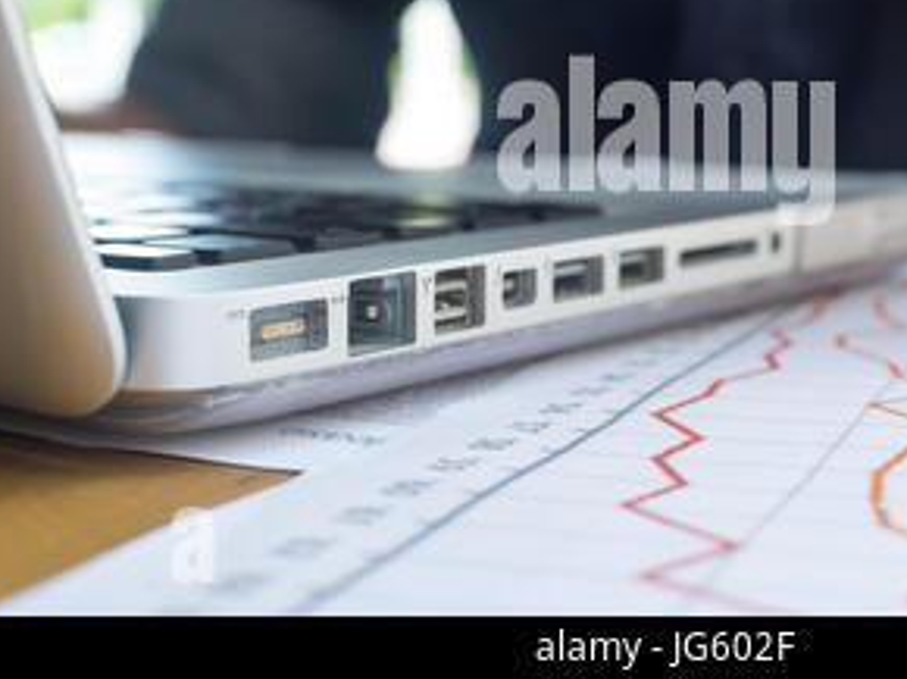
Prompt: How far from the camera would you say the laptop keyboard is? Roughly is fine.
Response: Approximately 37 cm.

